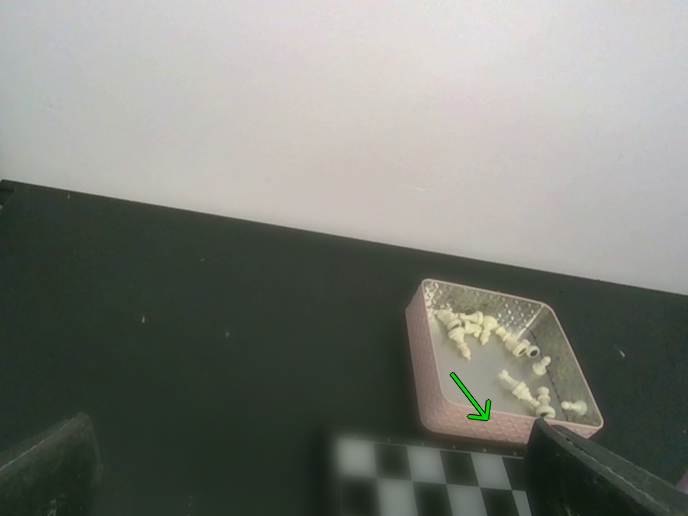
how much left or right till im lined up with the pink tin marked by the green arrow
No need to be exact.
160 millimetres to the right
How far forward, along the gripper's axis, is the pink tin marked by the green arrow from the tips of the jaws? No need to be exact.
approx. 267 millimetres
